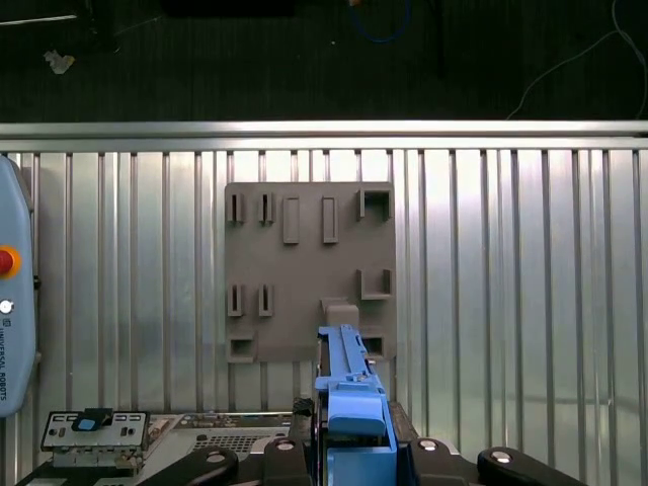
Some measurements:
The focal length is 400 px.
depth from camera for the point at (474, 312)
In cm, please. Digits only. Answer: 50.3
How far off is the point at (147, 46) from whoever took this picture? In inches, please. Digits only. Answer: 51.5
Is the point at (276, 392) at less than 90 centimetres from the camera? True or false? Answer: true
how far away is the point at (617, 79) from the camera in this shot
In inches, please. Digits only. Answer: 53.8
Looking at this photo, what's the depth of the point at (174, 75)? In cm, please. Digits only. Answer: 131.1
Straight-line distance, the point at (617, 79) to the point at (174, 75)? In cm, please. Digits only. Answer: 150.5
